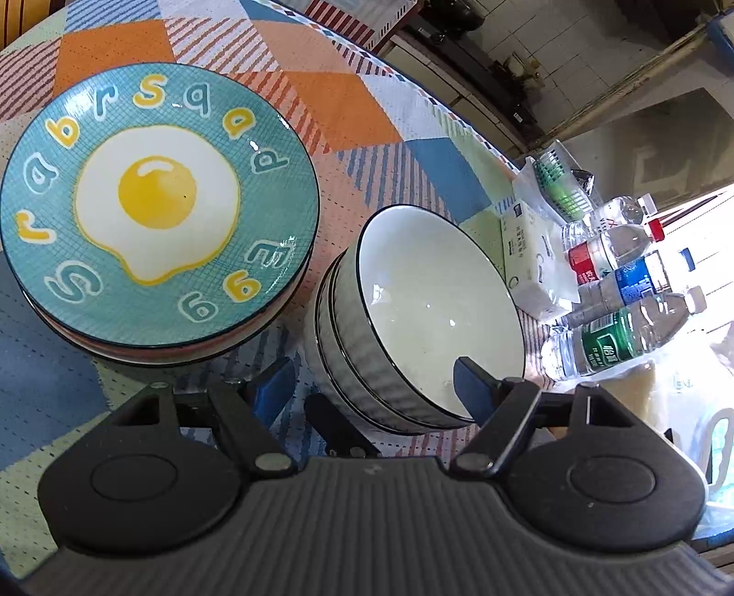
Of the surface at x=461, y=475 and the surface at x=444, y=447, is the latter farther from the camera? (yes/no)
=> yes
the surface at x=336, y=438 or the surface at x=372, y=35 nearer to camera
=> the surface at x=336, y=438
Need depth of the surface at x=616, y=133 from the camera.
=> 124.6 centimetres
Need depth of the surface at x=355, y=124 from the camera.
=> 34.9 centimetres
What depth would a depth sensor at the camera report for the surface at x=610, y=413?
=> 6.9 centimetres
